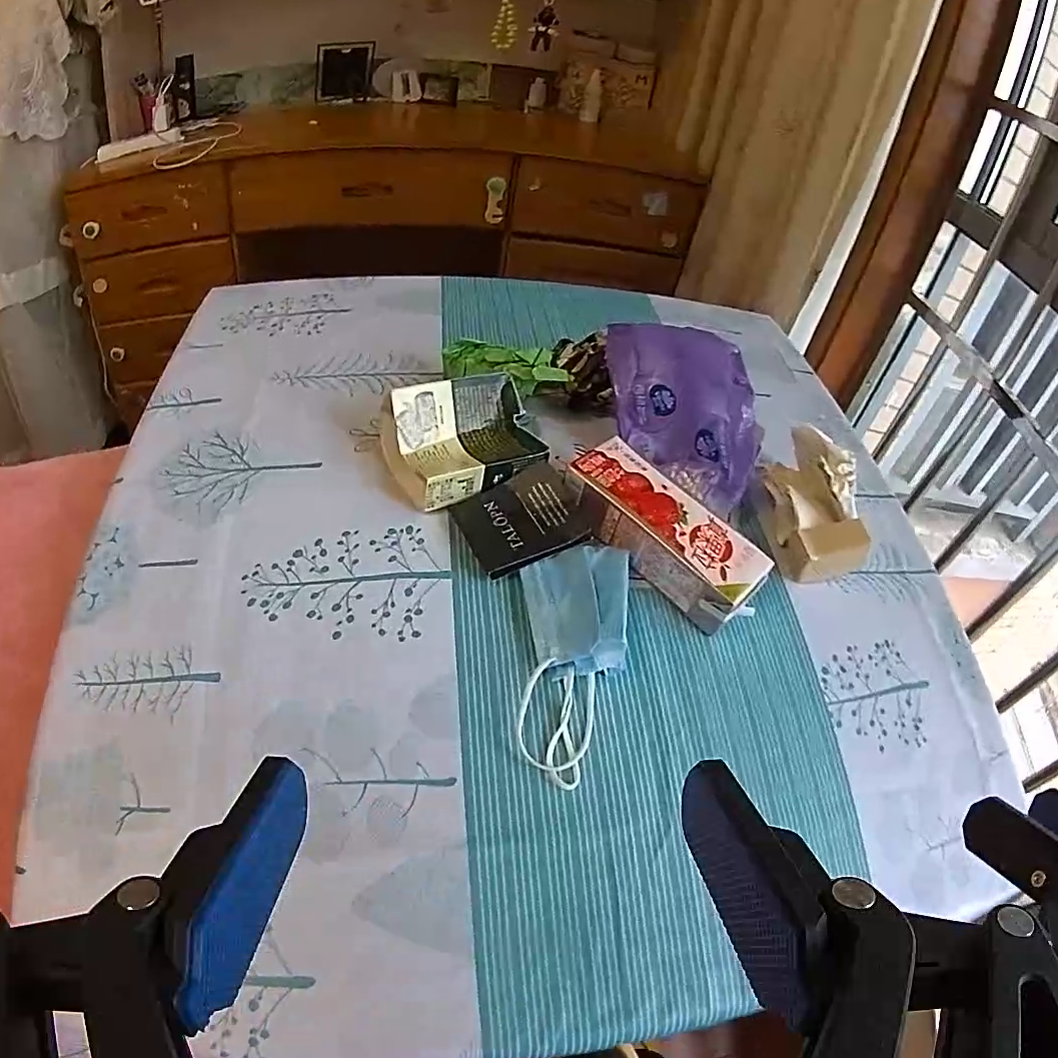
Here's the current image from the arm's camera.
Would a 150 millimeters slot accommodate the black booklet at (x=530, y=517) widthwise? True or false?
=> True.
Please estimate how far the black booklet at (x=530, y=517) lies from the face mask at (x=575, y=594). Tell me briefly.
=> ~63 millimeters
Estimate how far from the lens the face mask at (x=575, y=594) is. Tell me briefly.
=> 357 millimeters or so.
